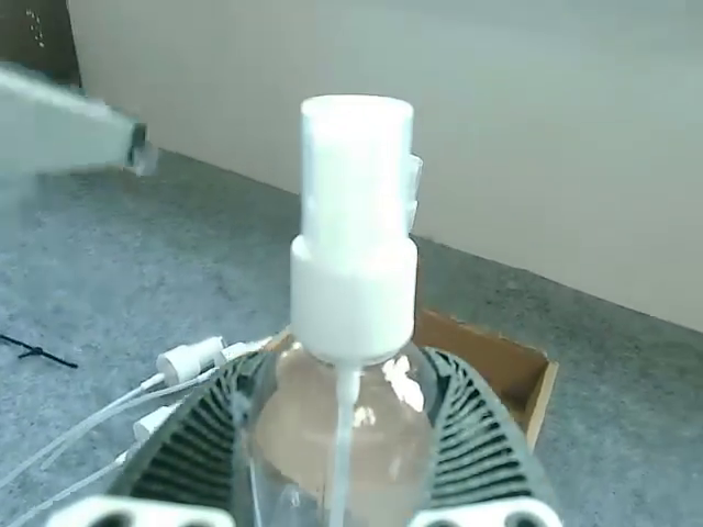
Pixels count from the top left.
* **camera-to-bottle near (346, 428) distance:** 0.094 m
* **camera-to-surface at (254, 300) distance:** 0.391 m
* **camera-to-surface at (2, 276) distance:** 0.384 m
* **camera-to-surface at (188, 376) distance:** 0.304 m
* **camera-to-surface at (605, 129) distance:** 0.387 m
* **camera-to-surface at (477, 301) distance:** 0.420 m
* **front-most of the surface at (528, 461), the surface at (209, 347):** the surface at (528, 461)
